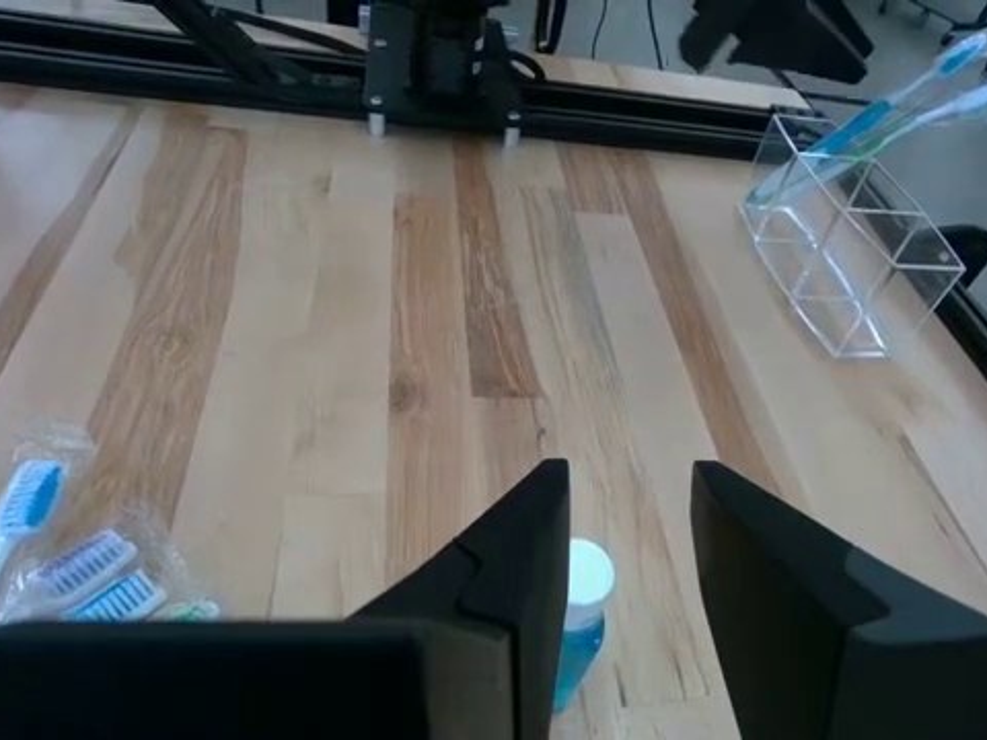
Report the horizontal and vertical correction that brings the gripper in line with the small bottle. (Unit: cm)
left: 0.4 cm, then down: 7.2 cm

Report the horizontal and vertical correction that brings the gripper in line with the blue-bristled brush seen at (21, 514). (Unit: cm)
left: 20.9 cm, then down: 7.7 cm

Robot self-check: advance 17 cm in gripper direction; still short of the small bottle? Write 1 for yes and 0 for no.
0

